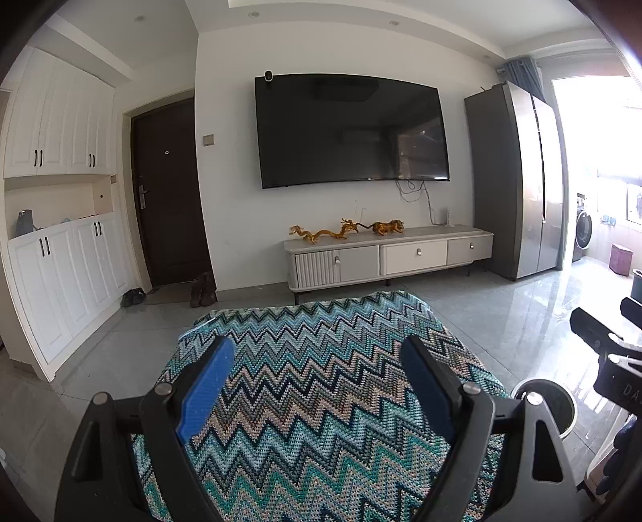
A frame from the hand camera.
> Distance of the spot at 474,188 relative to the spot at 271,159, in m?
1.9 m
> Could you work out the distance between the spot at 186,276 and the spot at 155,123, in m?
1.7 m
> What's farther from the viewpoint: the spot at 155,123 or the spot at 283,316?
The spot at 155,123
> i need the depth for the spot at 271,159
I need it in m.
1.6 m
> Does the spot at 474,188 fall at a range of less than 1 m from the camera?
No
